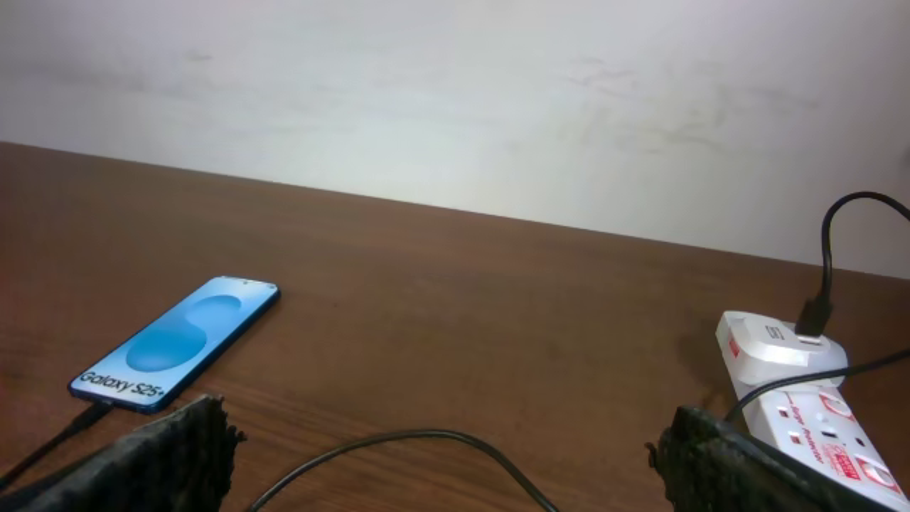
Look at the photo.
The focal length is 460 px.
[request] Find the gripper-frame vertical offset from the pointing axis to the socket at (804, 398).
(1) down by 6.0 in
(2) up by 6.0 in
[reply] 1
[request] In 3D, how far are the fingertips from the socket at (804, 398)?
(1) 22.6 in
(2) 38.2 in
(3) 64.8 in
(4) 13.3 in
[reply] 4
